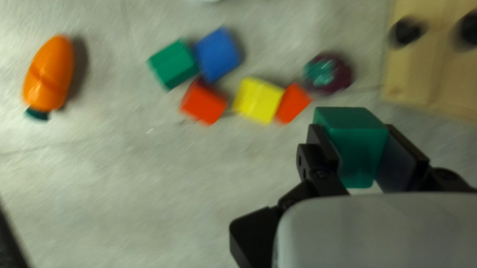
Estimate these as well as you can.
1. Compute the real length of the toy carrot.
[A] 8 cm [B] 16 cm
[A]
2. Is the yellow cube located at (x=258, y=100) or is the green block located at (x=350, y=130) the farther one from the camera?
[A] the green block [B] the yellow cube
[B]
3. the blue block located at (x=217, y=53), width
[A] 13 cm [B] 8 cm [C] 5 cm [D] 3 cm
[C]
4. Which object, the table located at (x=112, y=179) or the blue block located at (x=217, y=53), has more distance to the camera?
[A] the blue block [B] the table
[B]
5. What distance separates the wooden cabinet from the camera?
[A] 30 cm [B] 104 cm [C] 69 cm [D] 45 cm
[A]
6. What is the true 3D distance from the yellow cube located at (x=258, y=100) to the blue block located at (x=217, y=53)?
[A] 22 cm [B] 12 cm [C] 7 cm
[C]
